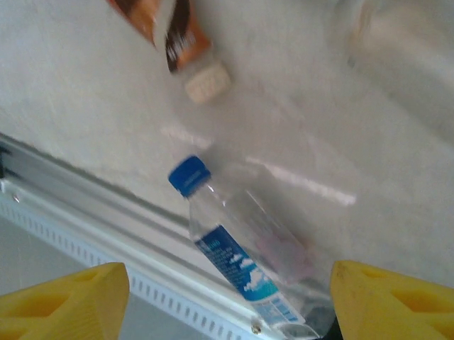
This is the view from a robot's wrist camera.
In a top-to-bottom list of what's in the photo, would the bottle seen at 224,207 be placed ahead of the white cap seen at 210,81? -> no
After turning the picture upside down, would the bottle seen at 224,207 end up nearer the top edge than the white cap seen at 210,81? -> yes
